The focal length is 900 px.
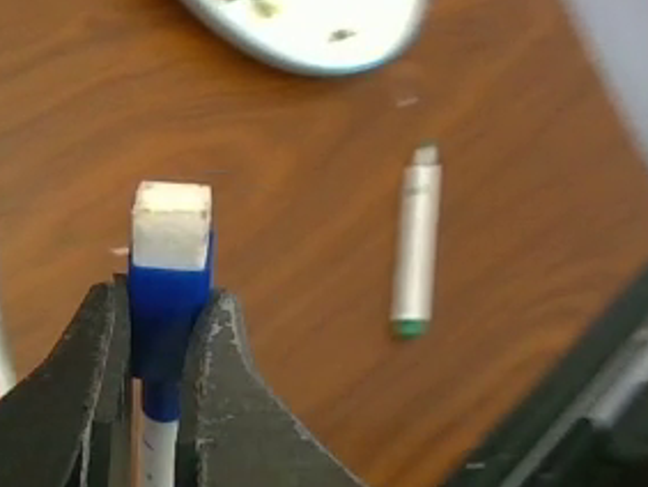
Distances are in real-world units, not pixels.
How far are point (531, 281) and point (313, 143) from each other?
0.170 metres

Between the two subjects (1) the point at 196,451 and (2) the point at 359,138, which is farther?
(2) the point at 359,138

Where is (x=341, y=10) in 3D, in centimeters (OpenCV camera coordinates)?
(0.9, -12.2, 46.3)

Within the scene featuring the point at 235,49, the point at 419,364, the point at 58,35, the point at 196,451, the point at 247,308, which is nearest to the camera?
the point at 196,451

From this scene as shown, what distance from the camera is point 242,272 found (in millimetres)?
385

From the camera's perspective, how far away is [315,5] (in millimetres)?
451

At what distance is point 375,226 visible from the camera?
45.2 cm

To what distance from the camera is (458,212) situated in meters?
0.501

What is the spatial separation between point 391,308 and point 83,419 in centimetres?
35.8

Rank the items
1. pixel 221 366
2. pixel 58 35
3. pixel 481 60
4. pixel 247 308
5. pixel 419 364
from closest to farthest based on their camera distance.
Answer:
pixel 221 366 → pixel 58 35 → pixel 247 308 → pixel 419 364 → pixel 481 60

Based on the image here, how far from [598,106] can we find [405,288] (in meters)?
0.280

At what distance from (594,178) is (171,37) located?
13.19 inches

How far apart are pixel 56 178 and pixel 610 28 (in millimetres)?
517

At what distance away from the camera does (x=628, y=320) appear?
594 millimetres

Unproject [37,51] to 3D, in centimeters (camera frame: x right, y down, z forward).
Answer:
(-11.3, -7.6, 34.0)

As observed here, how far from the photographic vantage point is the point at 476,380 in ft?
1.554

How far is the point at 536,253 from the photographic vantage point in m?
0.543

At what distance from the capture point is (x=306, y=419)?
38.9 cm

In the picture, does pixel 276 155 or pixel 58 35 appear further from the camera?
pixel 276 155

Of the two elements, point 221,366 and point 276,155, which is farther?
point 276,155

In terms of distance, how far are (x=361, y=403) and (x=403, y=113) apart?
0.163 m

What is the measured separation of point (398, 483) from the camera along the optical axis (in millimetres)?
417

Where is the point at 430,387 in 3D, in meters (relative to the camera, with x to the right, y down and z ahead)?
(0.050, 0.068, 0.448)
